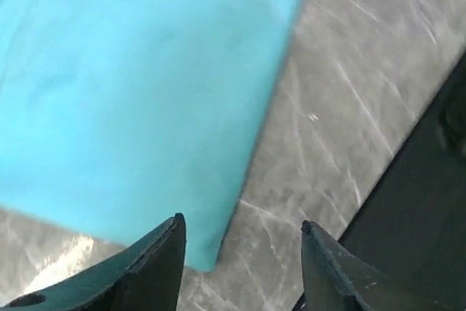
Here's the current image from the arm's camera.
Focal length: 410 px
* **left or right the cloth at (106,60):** Left
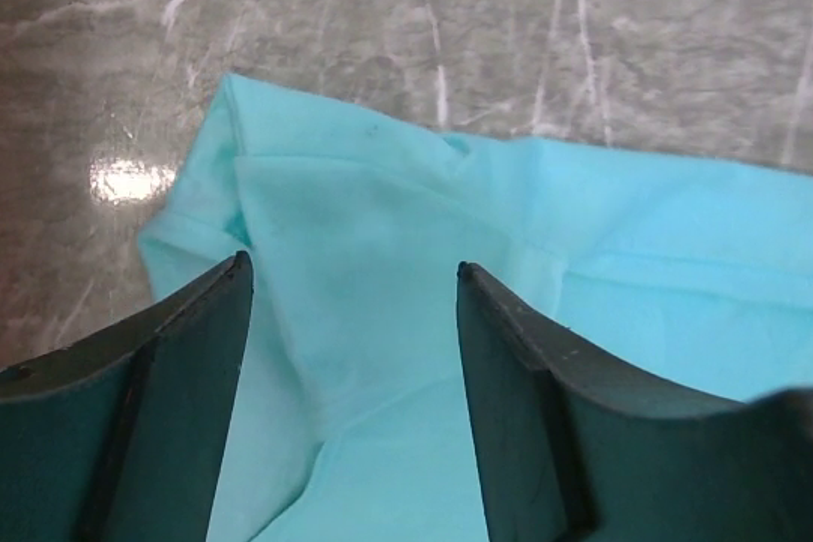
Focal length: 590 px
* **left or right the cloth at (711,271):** Right
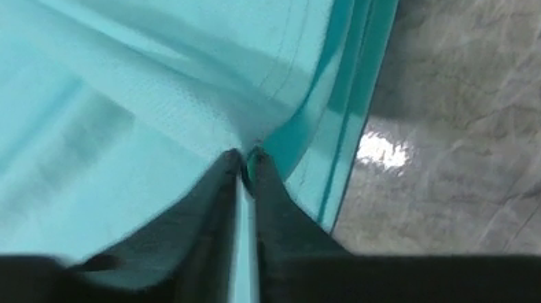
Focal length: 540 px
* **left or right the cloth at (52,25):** Left
